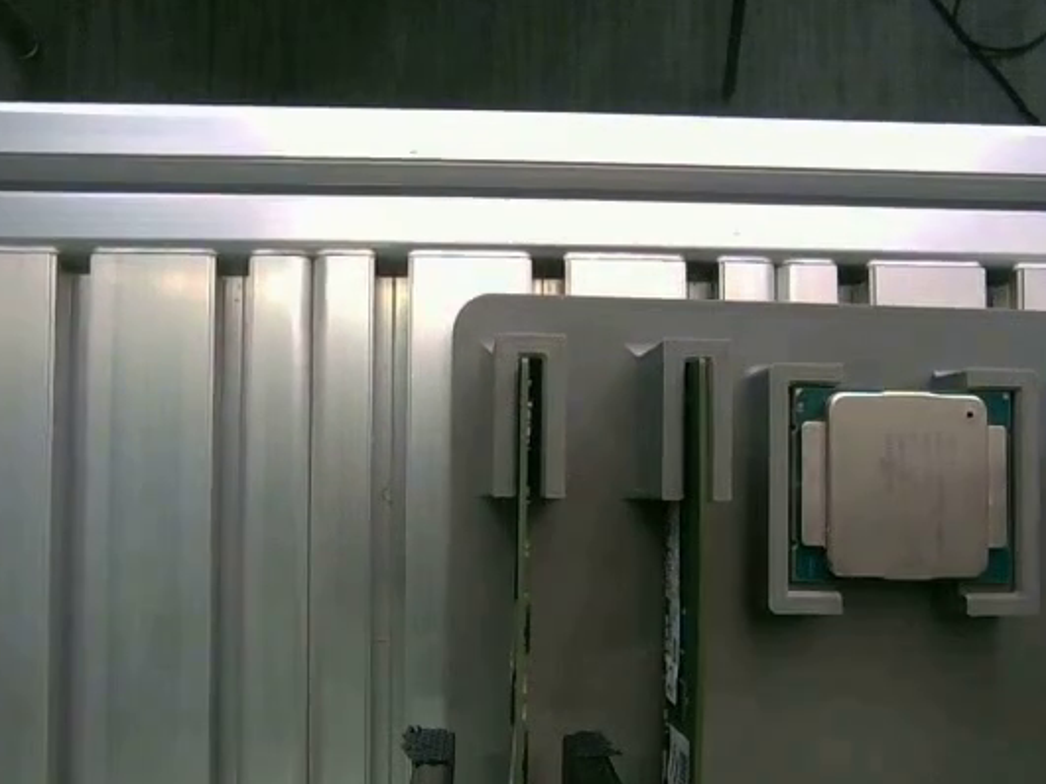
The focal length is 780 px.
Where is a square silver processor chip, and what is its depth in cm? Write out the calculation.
Location: (909, 452)
Opposite edges: (908, 392), (908, 580)
Apparent size = 580 − 392 = 188 px
True size ≈ 4.3 cm
Distance from the camera = focal length × true size / apparent size = 780 × 4.3 / 188 = 17.8 cm
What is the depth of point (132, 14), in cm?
103.9
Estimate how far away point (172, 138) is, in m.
0.195
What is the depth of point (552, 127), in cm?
20.0
